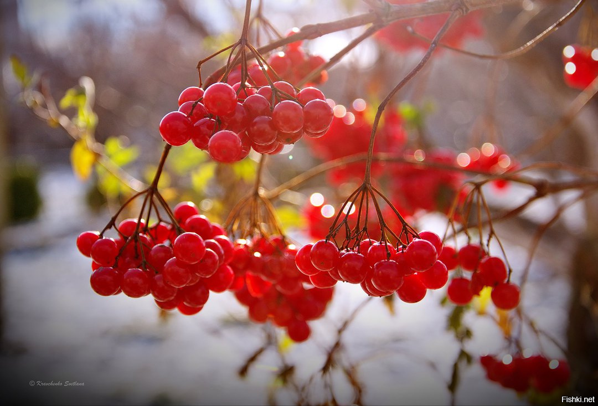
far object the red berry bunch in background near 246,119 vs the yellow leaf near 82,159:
yellow leaf
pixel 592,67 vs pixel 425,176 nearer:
pixel 592,67
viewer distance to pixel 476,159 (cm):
32.6
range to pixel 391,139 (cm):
33.6
